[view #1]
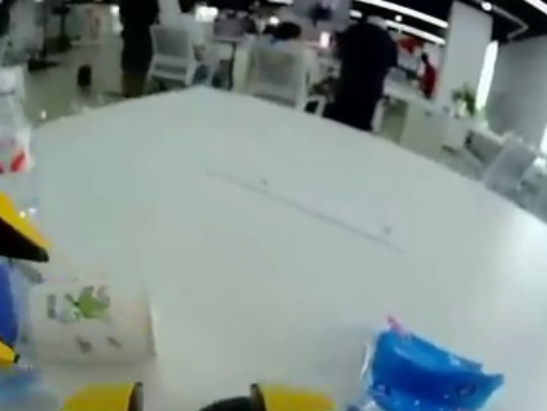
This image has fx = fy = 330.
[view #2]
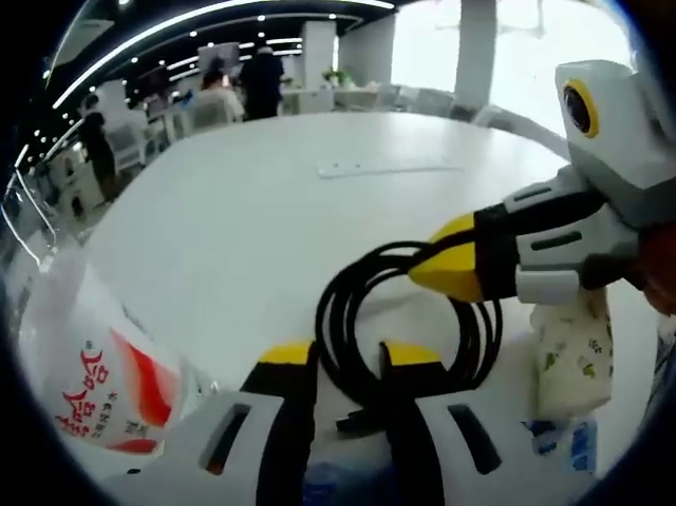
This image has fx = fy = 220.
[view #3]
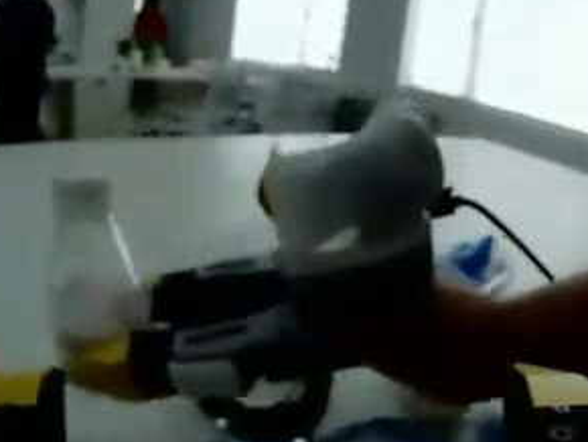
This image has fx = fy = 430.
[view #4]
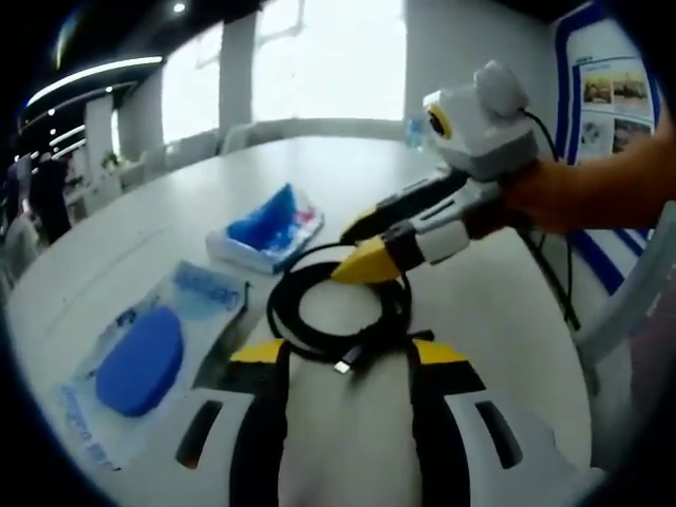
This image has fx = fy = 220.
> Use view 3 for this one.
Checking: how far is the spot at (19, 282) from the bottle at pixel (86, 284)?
27.9 centimetres
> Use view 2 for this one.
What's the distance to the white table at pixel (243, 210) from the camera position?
23.3 centimetres
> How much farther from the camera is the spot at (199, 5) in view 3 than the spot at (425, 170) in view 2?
458.6 centimetres
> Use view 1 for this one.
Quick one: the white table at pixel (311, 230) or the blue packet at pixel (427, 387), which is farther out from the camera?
the white table
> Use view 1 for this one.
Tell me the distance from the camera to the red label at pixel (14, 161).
26.8 centimetres
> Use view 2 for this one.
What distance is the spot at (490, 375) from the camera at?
10.7 centimetres
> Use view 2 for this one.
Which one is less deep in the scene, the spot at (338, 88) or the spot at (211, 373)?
the spot at (211, 373)
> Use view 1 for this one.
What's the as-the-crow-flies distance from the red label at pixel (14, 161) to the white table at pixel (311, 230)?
36.1 centimetres
